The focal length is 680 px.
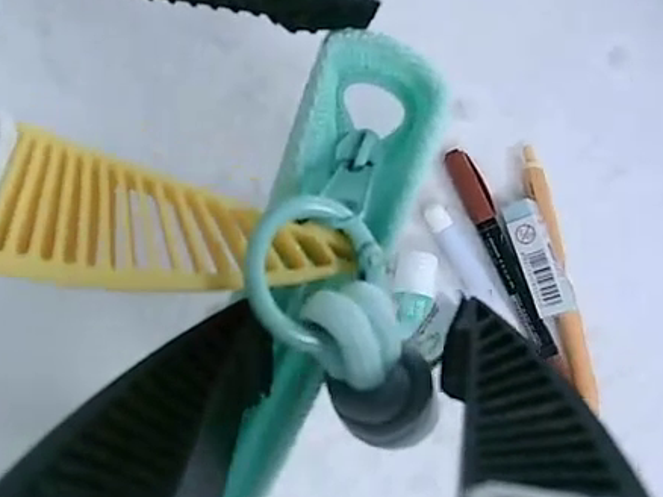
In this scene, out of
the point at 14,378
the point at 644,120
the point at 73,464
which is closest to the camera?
the point at 73,464

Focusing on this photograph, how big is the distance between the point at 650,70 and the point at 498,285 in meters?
0.165

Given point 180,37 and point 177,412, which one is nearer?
point 177,412

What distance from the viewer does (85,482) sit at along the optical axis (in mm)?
85

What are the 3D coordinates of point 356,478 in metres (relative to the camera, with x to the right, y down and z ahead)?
(0.011, 0.102, 0.312)

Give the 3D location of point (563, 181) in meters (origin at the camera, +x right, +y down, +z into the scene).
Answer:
(0.121, -0.035, 0.359)

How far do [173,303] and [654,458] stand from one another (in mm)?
244

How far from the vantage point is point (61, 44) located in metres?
0.308

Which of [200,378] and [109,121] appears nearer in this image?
[200,378]

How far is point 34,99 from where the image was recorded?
299 mm

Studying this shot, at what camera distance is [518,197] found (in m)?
0.350

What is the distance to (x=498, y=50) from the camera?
36.3cm

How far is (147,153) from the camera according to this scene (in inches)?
12.13

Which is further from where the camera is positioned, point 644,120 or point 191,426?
point 644,120

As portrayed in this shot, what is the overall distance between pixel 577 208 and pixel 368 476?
0.561 ft

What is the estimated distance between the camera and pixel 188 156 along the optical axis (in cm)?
31.3

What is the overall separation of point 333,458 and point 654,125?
247 millimetres

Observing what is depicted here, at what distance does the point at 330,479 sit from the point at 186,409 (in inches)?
8.83

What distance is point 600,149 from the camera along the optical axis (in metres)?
0.367

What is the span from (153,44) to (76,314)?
0.131 metres

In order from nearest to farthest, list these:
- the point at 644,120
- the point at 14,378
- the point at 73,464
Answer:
the point at 73,464 → the point at 14,378 → the point at 644,120

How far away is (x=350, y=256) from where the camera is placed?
0.439 feet

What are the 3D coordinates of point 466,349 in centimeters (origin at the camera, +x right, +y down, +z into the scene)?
(2.4, 1.7, 12.1)
